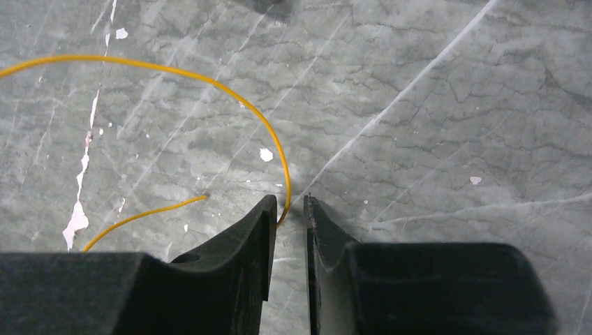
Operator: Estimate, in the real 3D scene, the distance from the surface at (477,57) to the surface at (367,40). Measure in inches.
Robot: 1.8
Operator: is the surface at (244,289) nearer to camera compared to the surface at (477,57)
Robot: yes
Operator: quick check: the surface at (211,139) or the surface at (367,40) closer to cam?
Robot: surface at (367,40)
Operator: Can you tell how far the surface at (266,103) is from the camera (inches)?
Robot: 6.0
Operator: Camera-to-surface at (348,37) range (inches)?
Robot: 5.4
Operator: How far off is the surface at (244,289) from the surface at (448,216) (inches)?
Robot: 4.0
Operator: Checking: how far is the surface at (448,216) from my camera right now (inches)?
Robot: 5.3
